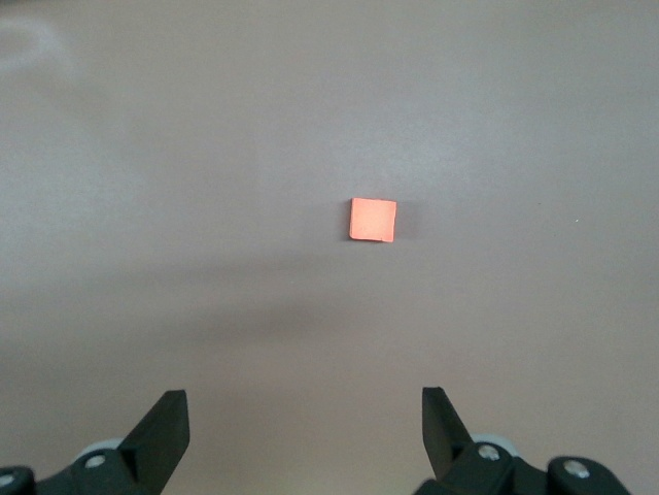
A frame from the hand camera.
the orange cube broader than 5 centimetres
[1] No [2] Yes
2

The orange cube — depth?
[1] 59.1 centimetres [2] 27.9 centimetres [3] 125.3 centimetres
1

